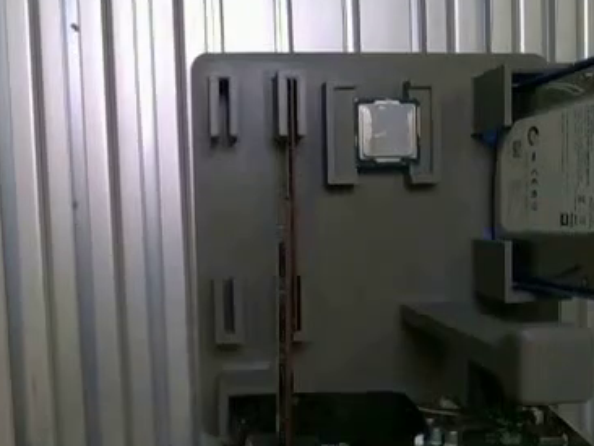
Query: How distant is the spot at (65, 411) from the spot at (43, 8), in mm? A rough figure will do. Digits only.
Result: 225
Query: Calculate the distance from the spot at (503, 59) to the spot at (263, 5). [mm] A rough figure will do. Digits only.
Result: 141
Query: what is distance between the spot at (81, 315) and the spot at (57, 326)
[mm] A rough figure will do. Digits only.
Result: 15
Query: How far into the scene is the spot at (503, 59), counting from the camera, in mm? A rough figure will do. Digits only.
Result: 383
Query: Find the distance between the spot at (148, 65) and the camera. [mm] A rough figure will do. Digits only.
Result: 356
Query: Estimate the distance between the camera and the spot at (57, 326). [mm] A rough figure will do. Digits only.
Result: 347
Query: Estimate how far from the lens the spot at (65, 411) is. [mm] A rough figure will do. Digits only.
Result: 348
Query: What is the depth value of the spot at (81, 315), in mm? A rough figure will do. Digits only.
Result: 349
